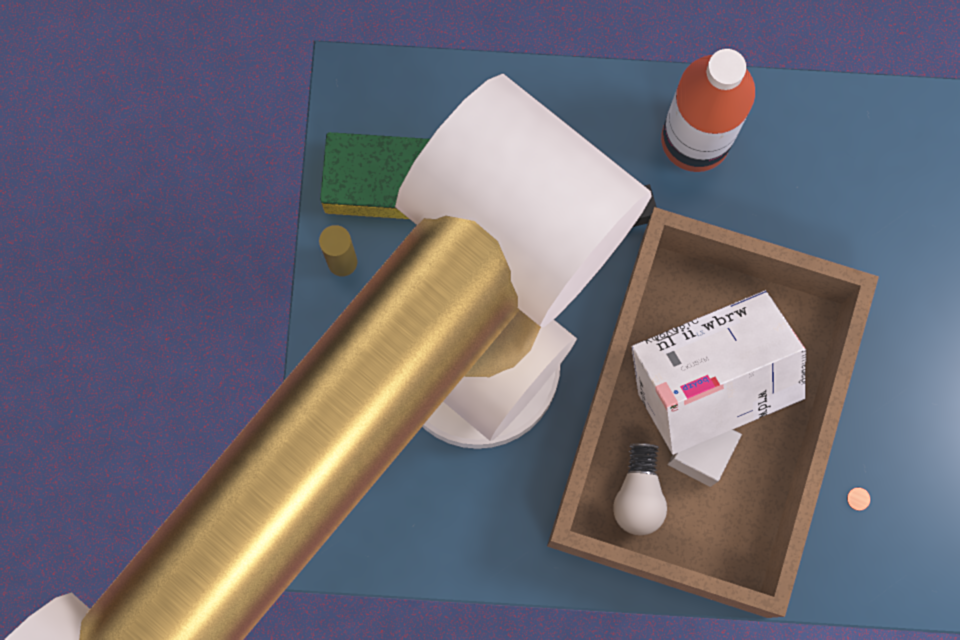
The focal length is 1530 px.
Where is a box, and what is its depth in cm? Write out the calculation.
Location: (720, 371)
Endpoints: (644, 404), (797, 338)
Span in the image = sqrt((797 - 644)^2 + (404 - 338)^2) = 167 px
Real span ≈ 14.0 cm
Distance from the camera = focal length * real span / span in the image = 1530 * 14.0 / 167 = 128.3 cm
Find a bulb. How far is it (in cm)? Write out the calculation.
Location: (641, 493)
Endpoints: (640, 443), (640, 534)
Span in the image = 534 - 443 = 91 px
Real span ≈ 7.8 cm
Distance from the camera = focal length * real span / span in the image = 1530 * 7.8 / 91 = 131.1 cm
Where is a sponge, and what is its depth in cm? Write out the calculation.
Location: (366, 173)
Endpoints: (372, 216), (377, 135)
Span in the image = sqrt((377 - 372)^2 + (216 - 135)^2) = 81 px
Real span ≈ 7.2 cm
Distance from the camera = focal length * real span / span in the image = 1530 * 7.2 / 81 = 136.0 cm
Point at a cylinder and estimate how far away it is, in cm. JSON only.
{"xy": [338, 250], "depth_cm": 131.1}
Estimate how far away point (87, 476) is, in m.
2.28
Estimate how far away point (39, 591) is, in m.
2.25
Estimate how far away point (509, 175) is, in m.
0.92
